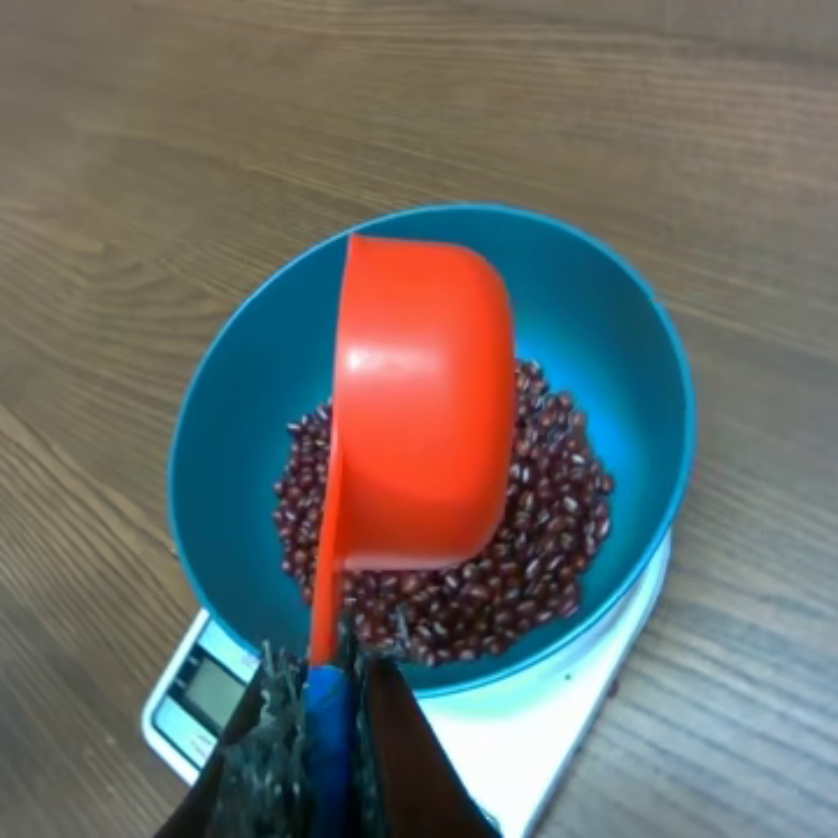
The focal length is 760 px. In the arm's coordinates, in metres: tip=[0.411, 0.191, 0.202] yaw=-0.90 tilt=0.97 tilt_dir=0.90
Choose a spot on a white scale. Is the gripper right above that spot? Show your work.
White scale: at (536, 727)
Where the gripper would land: (529, 782)
Error right in the picture ≈ 0.004 m
Error up in the picture ≈ 0.018 m
Picture right, in the arm's axes = (cos(yaw), sin(yaw)) = (cos(-0.90), sin(-0.90)) = (0.622, -0.783)
Picture up, in the arm's axes = (-sin(yaw), cos(yaw)) = (0.783, 0.622)
Move = error right × picture right + error up × picture up = 0.004 × (0.622, -0.783) + 0.018 × (0.783, 0.622) = (0.017, 0.008) m
New position = tip + move = (0.411, 0.191) + (0.017, 0.008) = (0.428, 0.199) m
Length of the move = √(0.017² + 0.008²) = 0.019 m
Lined up (within 0.02 m)? 0.019 < 0.02, so yes
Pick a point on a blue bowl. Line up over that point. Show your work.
Blue bowl: at (650, 382)
Where the gripper would land: (529, 782)
Error right in the picture ≈ 0.056 m
Error up in the picture ≈ 0.109 m
Picture right, in the arm's axes = (cos(yaw), sin(yaw)) = (cos(-0.90), sin(-0.90)) = (0.622, -0.783)
Picture up, in the arm's axes = (-sin(yaw), cos(yaw)) = (0.783, 0.622)
Move = error right × picture right + error up × picture up = 0.056 × (0.622, -0.783) + 0.109 × (0.783, 0.622) = (0.120, 0.024) m
New position = tip + move = (0.411, 0.191) + (0.120, 0.024) = (0.531, 0.215) m
Length of the move = √(0.120² + 0.024²) = 0.122 m
Lined up before moving (within 0.02 m)? 0.122 ≥ 0.02, so no
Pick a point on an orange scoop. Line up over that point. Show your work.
Orange scoop: at (422, 399)
Where the gripper would land: (529, 782)
Error right in the picture ≈ 0.010 m (as if seen from straight overhead; perspective puts the point's pixel left of the landing spot)
Error up in the picture ≈ 0.040 m
Picture right, in the arm's axes = (cos(yaw), sin(yaw)) = (cos(-0.90), sin(-0.90)) = (0.622, -0.783)
Picture up, in the arm's axes = (-sin(yaw), cos(yaw)) = (0.783, 0.622)
Move = error right × picture right + error up × picture up = 0.010 × (0.622, -0.783) + 0.040 × (0.783, 0.622) = (0.038, 0.017) m
New position = tip + move = (0.411, 0.191) + (0.038, 0.017) = (0.449, 0.208) m
Length of the move = √(0.038² + 0.017²) = 0.042 m
Lined up before moving (within 0.02 m)? 0.042 ≥ 0.02, so no
